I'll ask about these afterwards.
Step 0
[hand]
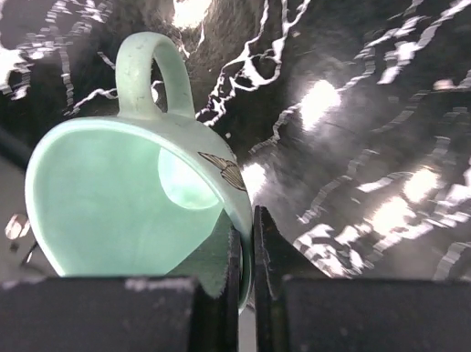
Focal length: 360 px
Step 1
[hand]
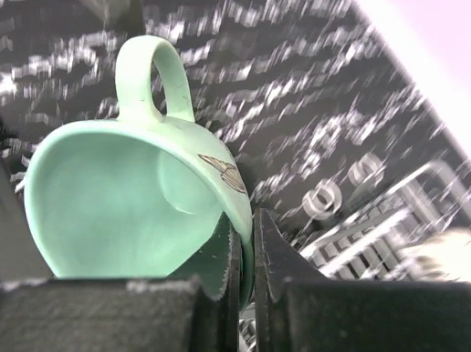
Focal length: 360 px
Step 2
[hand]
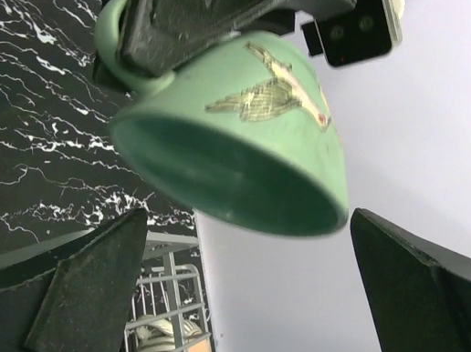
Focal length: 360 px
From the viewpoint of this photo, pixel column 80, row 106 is 24.3 inches away.
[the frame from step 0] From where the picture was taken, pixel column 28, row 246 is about 10.2 inches away.
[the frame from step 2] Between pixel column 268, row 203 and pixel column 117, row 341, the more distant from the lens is pixel column 268, row 203.
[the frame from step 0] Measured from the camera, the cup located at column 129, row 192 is 6.5 inches away.
